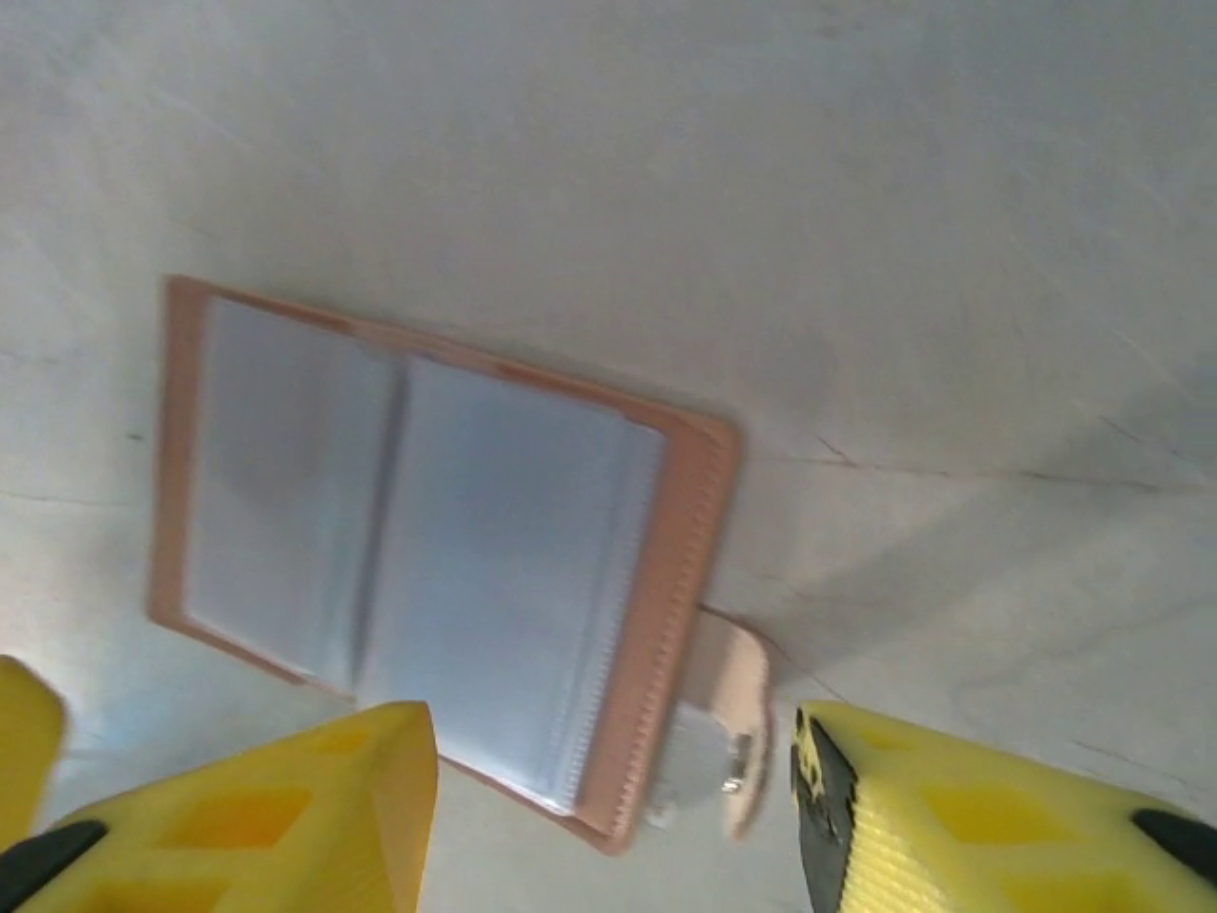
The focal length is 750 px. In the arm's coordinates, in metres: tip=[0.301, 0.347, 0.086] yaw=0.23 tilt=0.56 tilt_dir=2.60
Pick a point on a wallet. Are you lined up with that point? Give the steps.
Wallet: pixel (407, 514)
Going straight down, the gripper lands at: (749, 600)
Gap right in the image: about -0.089 m
Gap up in the image: about 0.014 m
Image right, in the arm's axes = (cos(yaw), sin(yaw)) = (cos(0.23), sin(0.23)) = (0.974, 0.228)
Image up, in the arm's axes = (-sin(yaw), cos(yaw)) = (-0.228, 0.974)
Move = gap right * image right + gap up * image up = -0.089 * (0.974, 0.228) + 0.014 * (-0.228, 0.974) = (-0.090, -0.007) m
Target = tip + move = (0.301, 0.347) + (-0.090, -0.007) = (0.211, 0.340) m
Distance to move = sqrt((-0.090)^2 + (-0.007)^2) = 0.090 m
Lined up (within 0.02 m)? 0.090 >= 0.02, so no
